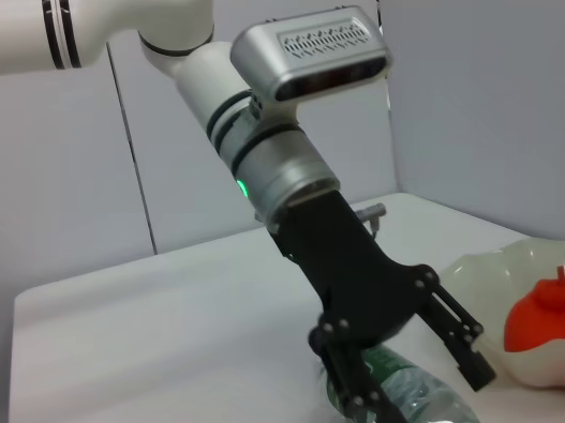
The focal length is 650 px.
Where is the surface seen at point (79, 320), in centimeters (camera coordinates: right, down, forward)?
(-23.2, 12.5, 76.2)

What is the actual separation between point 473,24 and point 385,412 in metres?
0.579

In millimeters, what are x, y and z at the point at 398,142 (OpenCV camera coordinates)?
(185, -110, 1028)

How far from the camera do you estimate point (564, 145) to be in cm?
71.0

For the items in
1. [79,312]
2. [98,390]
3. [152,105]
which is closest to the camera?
[98,390]

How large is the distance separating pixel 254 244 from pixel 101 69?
0.313m

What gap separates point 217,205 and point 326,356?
2.022 ft

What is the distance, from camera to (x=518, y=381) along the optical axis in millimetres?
508

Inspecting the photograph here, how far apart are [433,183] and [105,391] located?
1.875 feet

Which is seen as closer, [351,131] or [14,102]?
[14,102]

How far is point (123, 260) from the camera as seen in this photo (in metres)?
0.943

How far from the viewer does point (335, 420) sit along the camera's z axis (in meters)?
0.503

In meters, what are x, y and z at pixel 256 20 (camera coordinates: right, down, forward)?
(-0.036, -0.270, 0.916)

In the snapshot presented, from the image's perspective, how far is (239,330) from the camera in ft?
2.213

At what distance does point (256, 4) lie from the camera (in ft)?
2.980

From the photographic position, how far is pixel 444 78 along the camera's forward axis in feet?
2.865

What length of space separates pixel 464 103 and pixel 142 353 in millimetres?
512

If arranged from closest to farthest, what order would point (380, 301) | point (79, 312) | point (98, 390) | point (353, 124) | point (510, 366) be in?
point (380, 301)
point (510, 366)
point (98, 390)
point (79, 312)
point (353, 124)

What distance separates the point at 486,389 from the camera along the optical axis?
19.97 inches

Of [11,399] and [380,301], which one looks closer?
[380,301]

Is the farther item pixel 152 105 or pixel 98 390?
pixel 152 105

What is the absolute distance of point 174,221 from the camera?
0.954m

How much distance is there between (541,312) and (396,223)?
42.6cm
